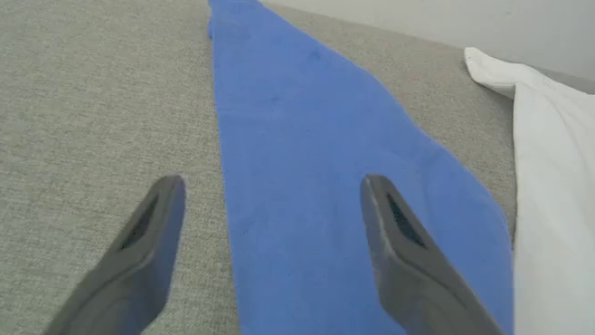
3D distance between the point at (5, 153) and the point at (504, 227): 21 cm
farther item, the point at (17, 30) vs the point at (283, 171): The point at (17, 30)
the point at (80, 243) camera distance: 17 cm
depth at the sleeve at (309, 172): 21 cm
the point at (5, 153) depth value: 19 cm
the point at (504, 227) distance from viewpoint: 19 cm
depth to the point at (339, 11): 53 cm
